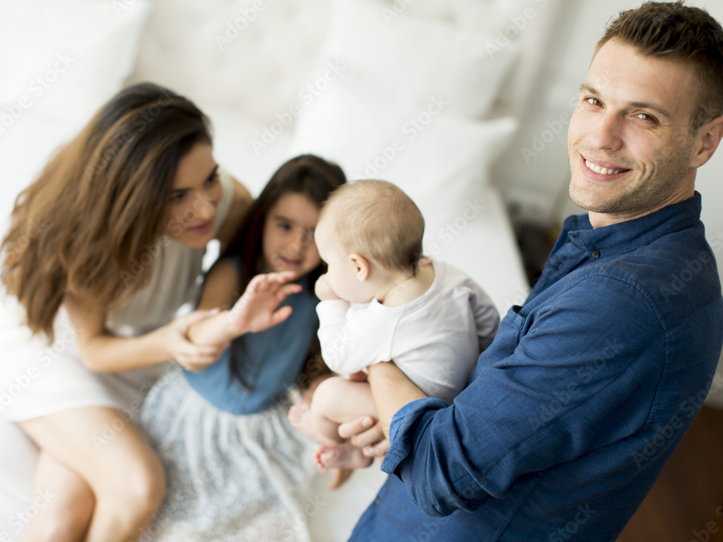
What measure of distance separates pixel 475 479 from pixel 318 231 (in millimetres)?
535

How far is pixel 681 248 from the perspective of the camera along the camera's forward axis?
82 centimetres

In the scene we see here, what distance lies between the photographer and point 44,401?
142cm

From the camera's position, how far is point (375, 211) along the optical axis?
40.0 inches

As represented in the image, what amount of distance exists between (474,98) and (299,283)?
4.42ft

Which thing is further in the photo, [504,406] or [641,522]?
[641,522]

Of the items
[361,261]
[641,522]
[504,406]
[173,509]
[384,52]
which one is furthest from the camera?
[384,52]

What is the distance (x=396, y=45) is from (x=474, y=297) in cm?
157

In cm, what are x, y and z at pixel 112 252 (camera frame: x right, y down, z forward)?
(-61, -5, 136)

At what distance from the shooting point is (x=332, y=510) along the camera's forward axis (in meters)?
1.48

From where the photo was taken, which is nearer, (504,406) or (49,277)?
(504,406)

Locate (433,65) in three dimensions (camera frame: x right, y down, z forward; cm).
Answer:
(30, -86, 236)

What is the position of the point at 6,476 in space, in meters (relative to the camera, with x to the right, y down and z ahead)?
(-0.84, 0.49, 1.31)

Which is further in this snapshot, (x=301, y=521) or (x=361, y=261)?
(x=301, y=521)

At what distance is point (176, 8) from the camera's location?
261cm

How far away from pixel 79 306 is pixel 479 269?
1357mm

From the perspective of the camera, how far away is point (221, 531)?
1323mm

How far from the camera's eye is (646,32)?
80 cm

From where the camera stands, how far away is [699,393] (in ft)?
2.61

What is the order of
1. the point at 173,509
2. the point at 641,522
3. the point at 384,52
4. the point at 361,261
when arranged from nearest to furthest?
the point at 361,261
the point at 173,509
the point at 641,522
the point at 384,52

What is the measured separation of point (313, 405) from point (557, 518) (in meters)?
0.50

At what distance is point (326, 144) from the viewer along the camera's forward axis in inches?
90.0

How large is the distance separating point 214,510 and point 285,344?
45 cm
